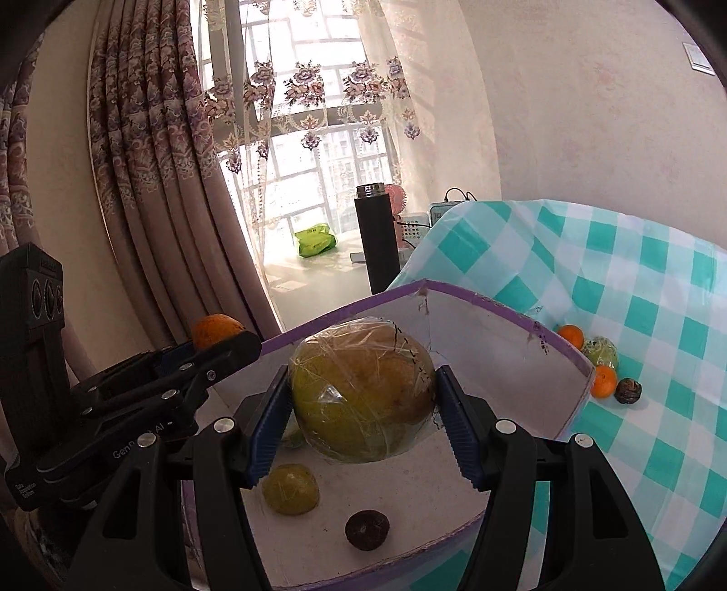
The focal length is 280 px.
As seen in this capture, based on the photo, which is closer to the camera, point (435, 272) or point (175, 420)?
point (175, 420)

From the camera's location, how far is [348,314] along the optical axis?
341 millimetres

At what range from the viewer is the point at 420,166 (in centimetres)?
104.4

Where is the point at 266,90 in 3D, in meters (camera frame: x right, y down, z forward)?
(-0.312, -0.669, 0.659)

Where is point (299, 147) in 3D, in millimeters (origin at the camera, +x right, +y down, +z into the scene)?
(-240, -564, 889)

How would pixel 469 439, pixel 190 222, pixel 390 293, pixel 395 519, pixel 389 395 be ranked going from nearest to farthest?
1. pixel 469 439
2. pixel 389 395
3. pixel 395 519
4. pixel 390 293
5. pixel 190 222

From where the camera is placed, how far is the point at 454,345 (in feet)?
1.167

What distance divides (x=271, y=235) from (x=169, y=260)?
0.460 meters

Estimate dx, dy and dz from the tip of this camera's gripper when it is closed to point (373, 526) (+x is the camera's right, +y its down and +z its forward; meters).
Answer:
(0.005, 0.152, 0.051)

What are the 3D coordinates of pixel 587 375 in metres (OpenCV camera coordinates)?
(0.177, 0.058, 0.167)

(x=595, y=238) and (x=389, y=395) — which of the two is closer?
(x=389, y=395)

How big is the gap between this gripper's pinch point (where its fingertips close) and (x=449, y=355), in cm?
27.2

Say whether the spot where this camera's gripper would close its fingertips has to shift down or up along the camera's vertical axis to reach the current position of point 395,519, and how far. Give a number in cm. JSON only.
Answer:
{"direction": "down", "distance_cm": 16.6}

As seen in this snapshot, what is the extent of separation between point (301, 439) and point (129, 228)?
0.681 m

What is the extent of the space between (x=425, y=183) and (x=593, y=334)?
0.919 metres

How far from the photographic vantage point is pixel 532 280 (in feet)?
1.209

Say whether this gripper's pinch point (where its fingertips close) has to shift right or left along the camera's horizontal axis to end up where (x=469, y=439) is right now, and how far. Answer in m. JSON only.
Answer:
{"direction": "right", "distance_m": 0.031}

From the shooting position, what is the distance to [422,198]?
112.6 centimetres

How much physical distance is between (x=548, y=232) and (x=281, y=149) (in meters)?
0.880

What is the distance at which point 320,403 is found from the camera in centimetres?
9.5

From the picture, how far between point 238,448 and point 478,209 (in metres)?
0.401

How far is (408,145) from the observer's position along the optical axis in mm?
1034

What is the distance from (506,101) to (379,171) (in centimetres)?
72.0

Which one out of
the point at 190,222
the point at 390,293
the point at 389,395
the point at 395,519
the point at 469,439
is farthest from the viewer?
the point at 190,222

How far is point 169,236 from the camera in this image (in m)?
0.564

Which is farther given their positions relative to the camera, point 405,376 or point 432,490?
point 432,490

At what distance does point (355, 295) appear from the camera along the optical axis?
593 millimetres
